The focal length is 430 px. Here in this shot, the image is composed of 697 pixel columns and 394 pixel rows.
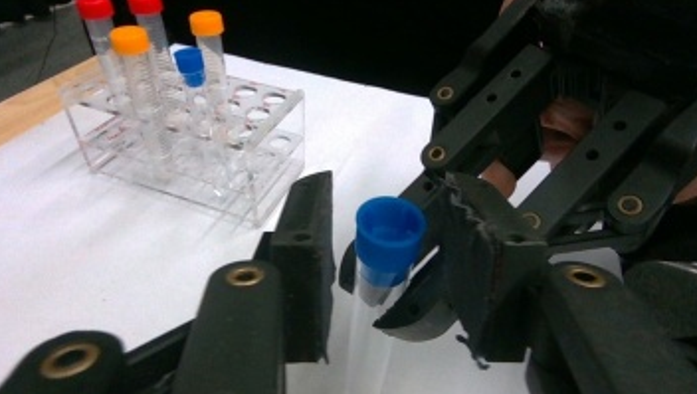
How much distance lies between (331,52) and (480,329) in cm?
91.3

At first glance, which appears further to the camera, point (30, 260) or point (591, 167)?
point (30, 260)

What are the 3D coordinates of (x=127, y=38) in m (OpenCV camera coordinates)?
(-0.134, -0.096, 0.257)

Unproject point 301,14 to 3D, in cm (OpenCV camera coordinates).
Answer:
(-9.9, -38.9, 91.0)

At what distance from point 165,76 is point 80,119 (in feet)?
0.441

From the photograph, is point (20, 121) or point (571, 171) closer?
point (571, 171)

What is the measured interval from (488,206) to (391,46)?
82.5cm

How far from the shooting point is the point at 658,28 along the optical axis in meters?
0.113

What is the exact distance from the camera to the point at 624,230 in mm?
101

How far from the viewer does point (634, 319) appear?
58mm

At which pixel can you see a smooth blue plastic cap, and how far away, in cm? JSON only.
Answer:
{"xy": [389, 236], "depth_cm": 10.7}

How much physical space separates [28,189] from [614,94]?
1.250ft

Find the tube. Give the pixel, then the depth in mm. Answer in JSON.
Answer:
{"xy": [369, 351], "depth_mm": 135}

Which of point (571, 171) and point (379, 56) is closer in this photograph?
point (571, 171)

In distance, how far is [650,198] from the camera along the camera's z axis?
0.100 meters

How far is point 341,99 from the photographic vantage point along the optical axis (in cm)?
45.8

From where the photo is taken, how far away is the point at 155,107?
0.967 feet

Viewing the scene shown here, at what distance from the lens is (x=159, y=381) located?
0.063 metres

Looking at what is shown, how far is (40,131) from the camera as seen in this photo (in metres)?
0.380
